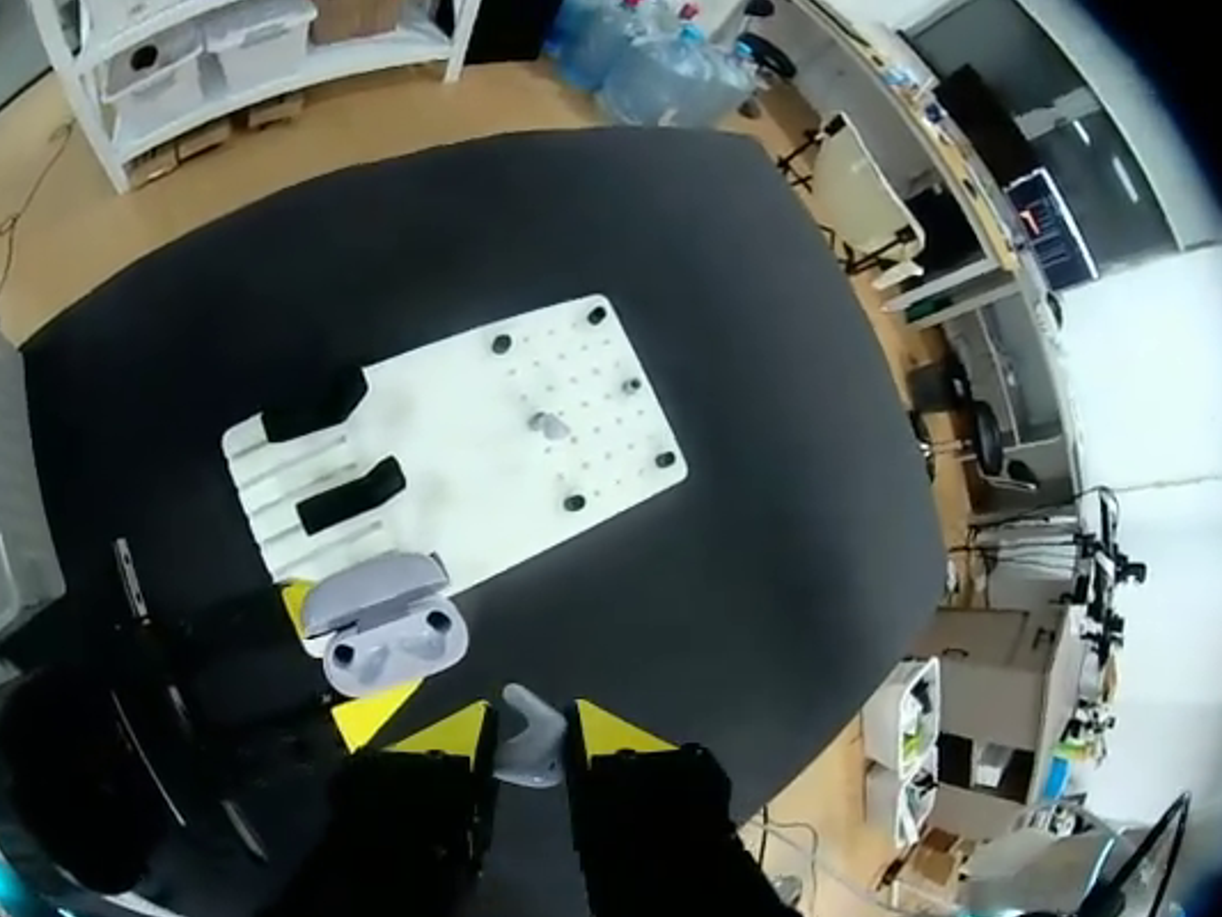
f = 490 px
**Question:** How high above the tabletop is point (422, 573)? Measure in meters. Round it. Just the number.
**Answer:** 0.17

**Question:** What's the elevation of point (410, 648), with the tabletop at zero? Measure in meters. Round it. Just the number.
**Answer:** 0.15

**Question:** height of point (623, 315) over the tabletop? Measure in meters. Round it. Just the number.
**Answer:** 0.00

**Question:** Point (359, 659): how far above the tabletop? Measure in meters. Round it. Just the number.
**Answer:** 0.15

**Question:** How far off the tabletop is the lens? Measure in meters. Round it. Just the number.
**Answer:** 0.31

